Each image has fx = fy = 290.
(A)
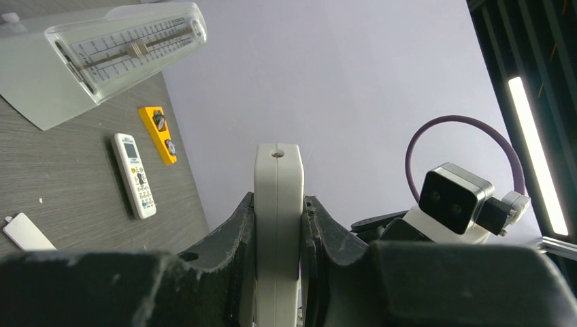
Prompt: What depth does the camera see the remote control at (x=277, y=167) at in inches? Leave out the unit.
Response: 4.6

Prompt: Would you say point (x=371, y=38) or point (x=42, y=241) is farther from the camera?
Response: point (x=371, y=38)

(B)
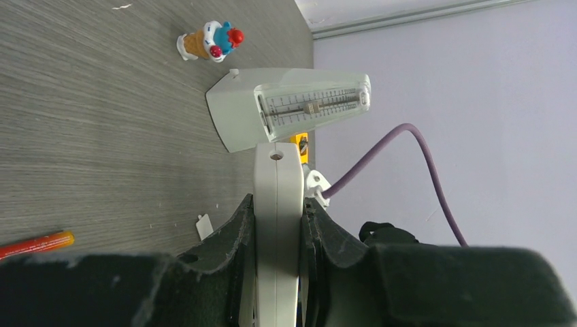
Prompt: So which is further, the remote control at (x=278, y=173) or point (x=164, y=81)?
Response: point (x=164, y=81)

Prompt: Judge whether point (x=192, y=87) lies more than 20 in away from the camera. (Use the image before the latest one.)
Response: Yes.

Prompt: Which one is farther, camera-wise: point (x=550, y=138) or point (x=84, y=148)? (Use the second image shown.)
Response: point (x=550, y=138)

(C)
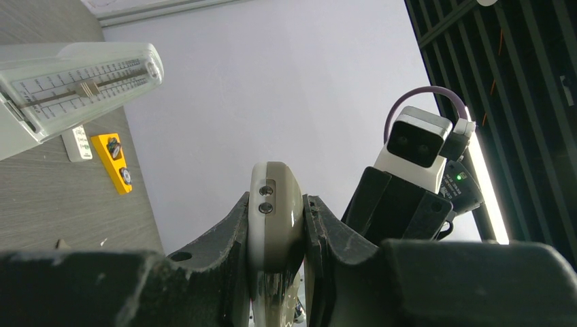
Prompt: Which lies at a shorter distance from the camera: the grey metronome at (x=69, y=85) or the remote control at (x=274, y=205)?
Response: remote control

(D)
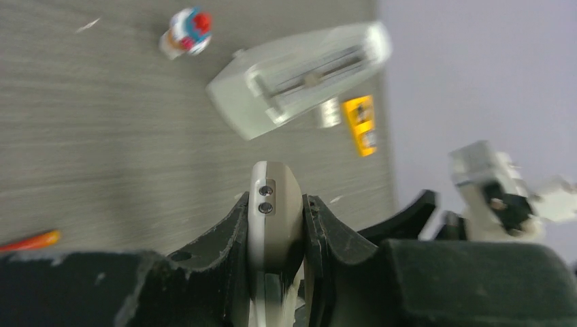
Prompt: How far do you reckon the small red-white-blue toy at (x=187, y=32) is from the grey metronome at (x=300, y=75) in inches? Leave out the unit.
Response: 4.8

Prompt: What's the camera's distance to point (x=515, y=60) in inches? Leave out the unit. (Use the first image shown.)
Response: 79.7

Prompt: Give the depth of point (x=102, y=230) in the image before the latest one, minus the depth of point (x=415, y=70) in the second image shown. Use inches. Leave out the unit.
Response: -13.9

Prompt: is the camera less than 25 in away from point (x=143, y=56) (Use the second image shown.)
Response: Yes.

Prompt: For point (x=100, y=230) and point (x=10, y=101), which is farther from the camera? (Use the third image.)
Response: point (x=100, y=230)

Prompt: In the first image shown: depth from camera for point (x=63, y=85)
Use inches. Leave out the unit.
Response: 11.3

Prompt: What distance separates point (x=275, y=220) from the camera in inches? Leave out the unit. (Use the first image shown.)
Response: 4.6

